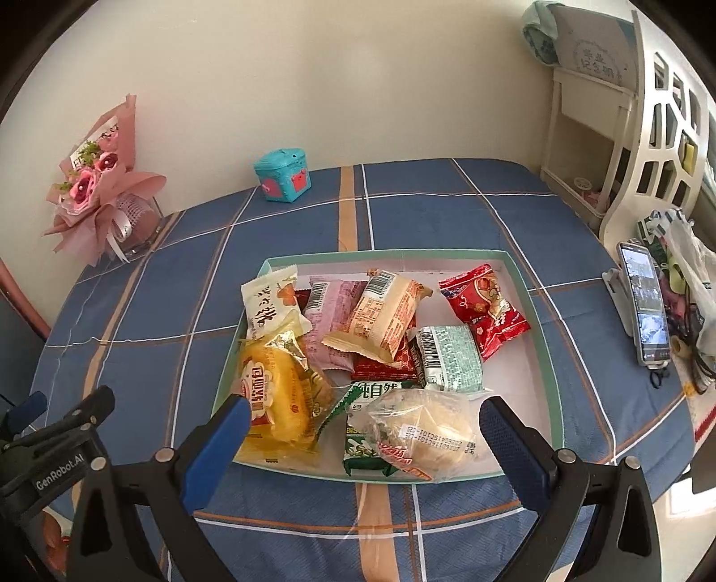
What distance separates the spot at pixel <509, 504> from the camera? Tell me briefly. Around 16 cm.
Let me know the depth of the red packet @ <486, 309>. Answer in a sentence. It's 23 cm away.
Is it the shallow green-rimmed tray @ <531, 315> or the yellow bread pack @ <275, 399> that's farther from the camera? Tell me briefly. Looks like the shallow green-rimmed tray.
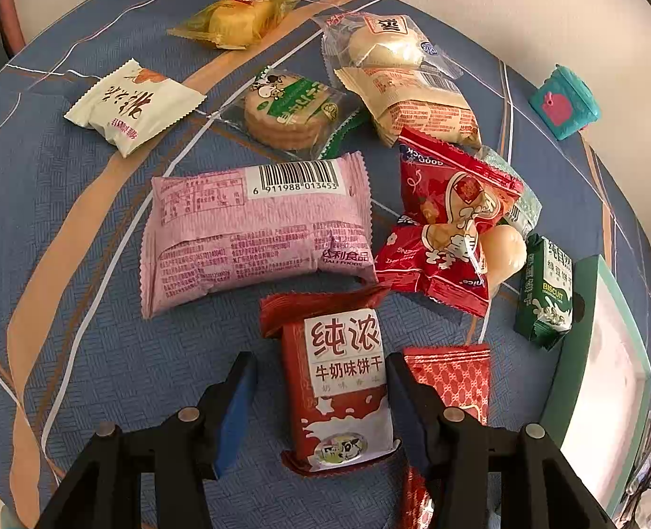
What distance separates the pink packet @ <252, 234> from the camera? Tell me briefly. Around 10 cm.
Let me know the depth of the red milk biscuit packet @ <343, 385>. Answer in a sentence. It's 10 cm away.
Is it the red bag @ <447, 224> or the spot at pixel <504, 331> that's farther from the camera? Tell me briefly. Looks like the spot at pixel <504, 331>.
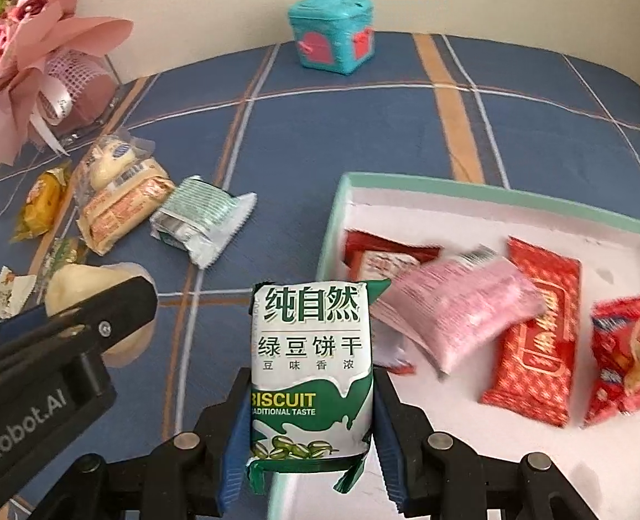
What distance separates the spot at pixel <432, 374> from the camera? Tell me briefly. Around 18 cm.
Let me know the depth of the tray @ <497, 196>. Answer in a sentence. It's 21 cm away.
Is it the spot at pixel <45, 142> or the spot at pixel <549, 113> that's farther from the camera? Tell me briefly. Looks like the spot at pixel <45, 142>.
